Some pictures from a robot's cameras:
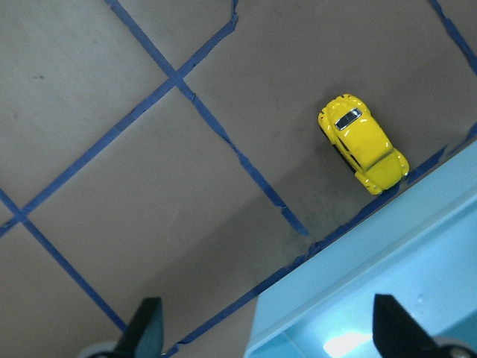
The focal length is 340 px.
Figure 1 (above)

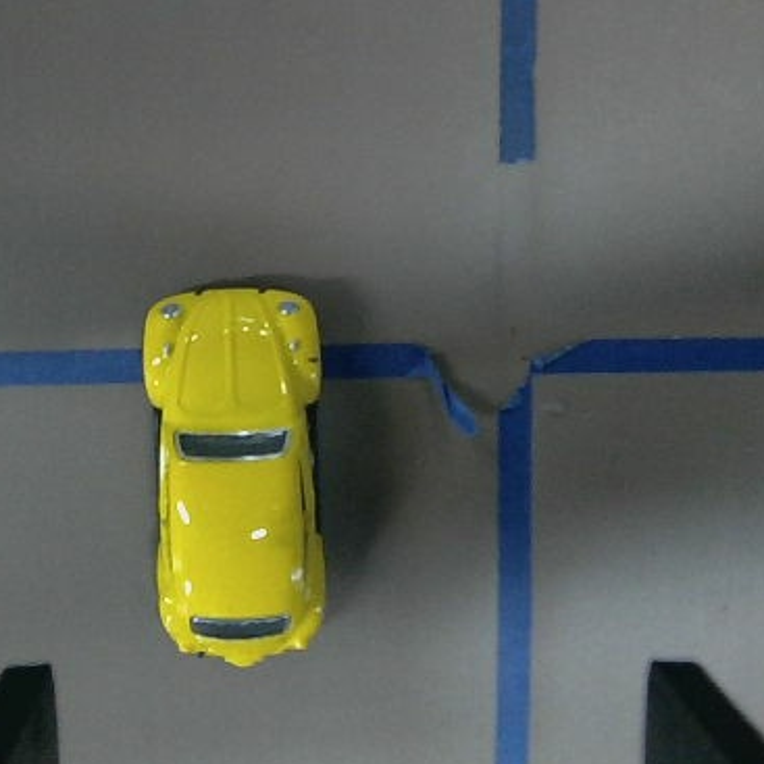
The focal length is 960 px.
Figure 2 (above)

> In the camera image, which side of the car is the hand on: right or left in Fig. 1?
left
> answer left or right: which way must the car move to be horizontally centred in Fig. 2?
right
